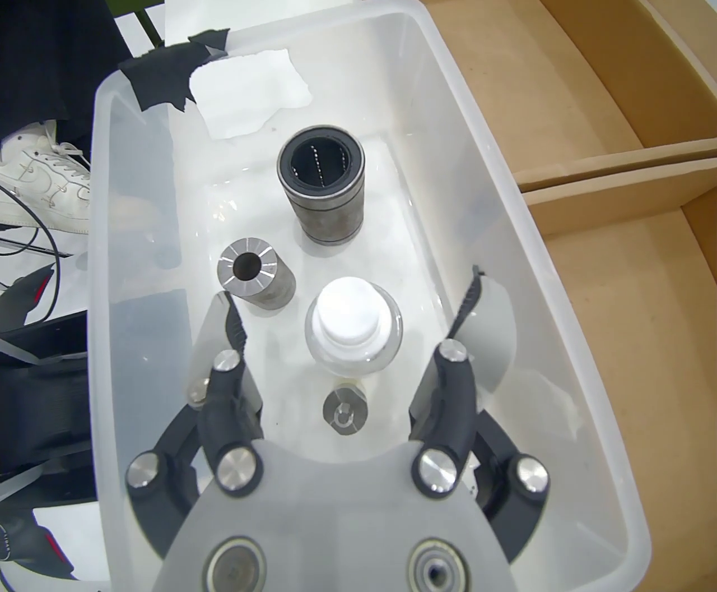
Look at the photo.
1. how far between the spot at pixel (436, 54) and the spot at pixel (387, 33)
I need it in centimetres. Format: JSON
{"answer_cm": 4.7}
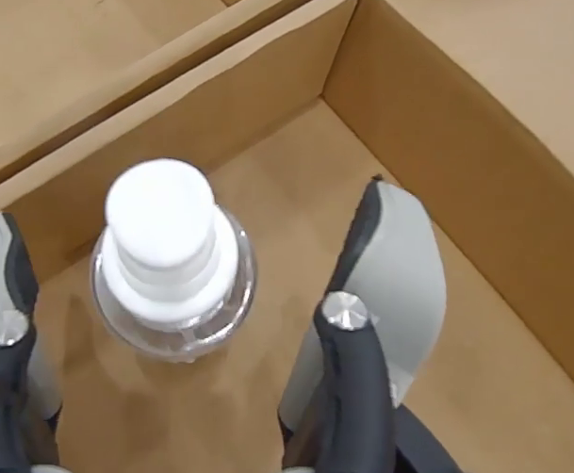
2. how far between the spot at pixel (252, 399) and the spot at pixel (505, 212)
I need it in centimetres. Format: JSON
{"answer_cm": 12.2}
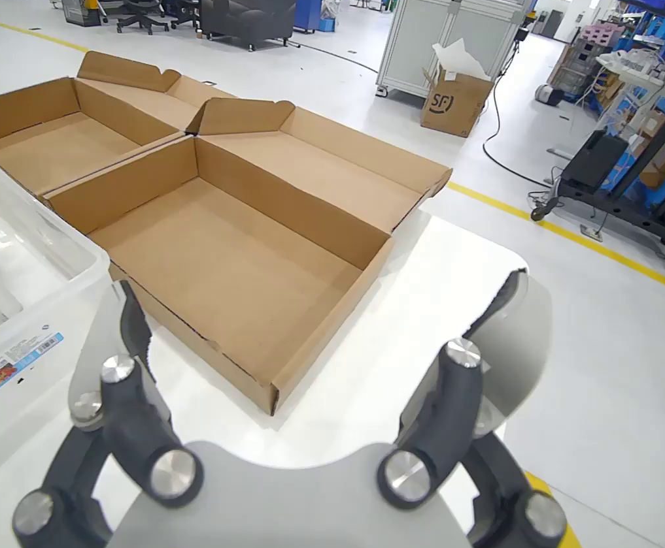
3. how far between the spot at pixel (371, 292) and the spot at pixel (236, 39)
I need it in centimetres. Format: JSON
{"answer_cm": 411.2}
